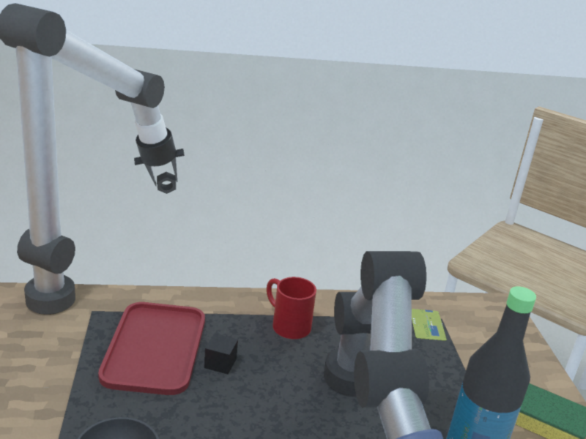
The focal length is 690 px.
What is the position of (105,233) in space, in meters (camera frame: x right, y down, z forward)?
(-0.764, 0.055, 2.831)

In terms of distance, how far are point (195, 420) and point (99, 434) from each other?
5.42 inches

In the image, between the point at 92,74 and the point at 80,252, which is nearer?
the point at 92,74

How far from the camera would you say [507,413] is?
2.786 ft

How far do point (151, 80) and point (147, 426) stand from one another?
0.630 metres

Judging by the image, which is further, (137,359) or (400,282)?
(137,359)

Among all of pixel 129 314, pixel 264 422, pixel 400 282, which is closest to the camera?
pixel 400 282

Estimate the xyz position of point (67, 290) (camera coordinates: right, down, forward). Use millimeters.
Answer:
(-380, 121, 1172)

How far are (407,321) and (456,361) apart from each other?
1.255 feet

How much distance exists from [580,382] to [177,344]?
1642mm

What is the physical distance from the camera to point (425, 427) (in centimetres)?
74.3

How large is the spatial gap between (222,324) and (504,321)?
52.4 centimetres

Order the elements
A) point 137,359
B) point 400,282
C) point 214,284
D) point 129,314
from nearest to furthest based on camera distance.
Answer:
1. point 400,282
2. point 137,359
3. point 129,314
4. point 214,284

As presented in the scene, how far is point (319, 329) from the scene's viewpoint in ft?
3.939

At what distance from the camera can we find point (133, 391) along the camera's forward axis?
1025mm

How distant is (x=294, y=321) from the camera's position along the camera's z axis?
1.153 meters

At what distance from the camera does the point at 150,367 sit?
1070 millimetres

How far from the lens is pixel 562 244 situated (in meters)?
2.159

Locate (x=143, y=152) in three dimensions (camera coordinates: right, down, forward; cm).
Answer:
(-29.3, -13.1, 135.5)

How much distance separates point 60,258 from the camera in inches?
44.60

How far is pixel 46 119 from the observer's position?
1027 mm

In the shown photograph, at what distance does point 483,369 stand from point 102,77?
0.749 metres
